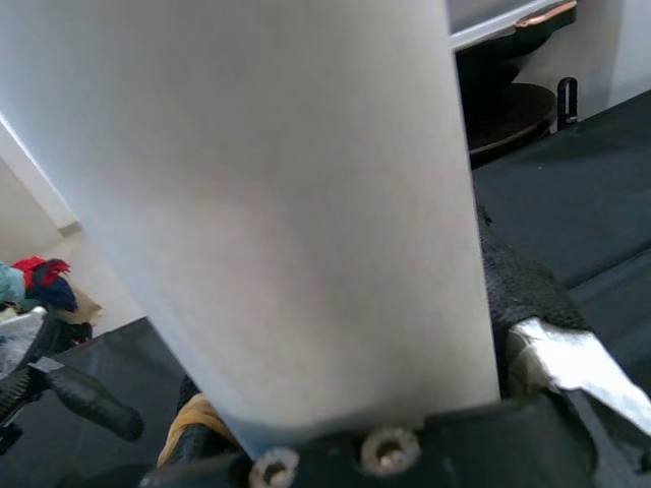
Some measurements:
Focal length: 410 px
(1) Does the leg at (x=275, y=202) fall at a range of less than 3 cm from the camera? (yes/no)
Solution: no
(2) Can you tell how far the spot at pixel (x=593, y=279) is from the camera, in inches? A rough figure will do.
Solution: approx. 10 in
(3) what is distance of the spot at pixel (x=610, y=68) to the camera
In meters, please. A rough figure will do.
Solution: approx. 0.47 m
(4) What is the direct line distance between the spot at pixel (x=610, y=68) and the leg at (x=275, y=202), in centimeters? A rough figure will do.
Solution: approx. 57 cm
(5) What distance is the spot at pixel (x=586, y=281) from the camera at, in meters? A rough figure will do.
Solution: approx. 0.26 m
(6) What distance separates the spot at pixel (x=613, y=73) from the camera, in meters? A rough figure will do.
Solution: approx. 0.47 m
